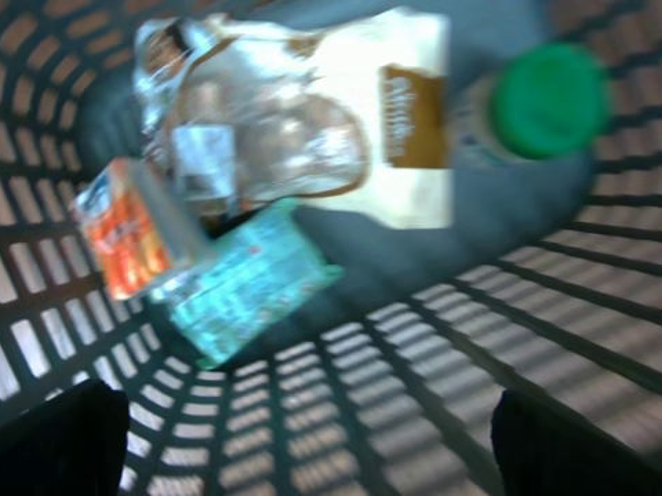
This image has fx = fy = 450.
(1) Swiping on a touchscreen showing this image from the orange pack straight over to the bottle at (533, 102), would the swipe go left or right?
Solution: right
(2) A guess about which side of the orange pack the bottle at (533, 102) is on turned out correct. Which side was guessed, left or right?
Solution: right
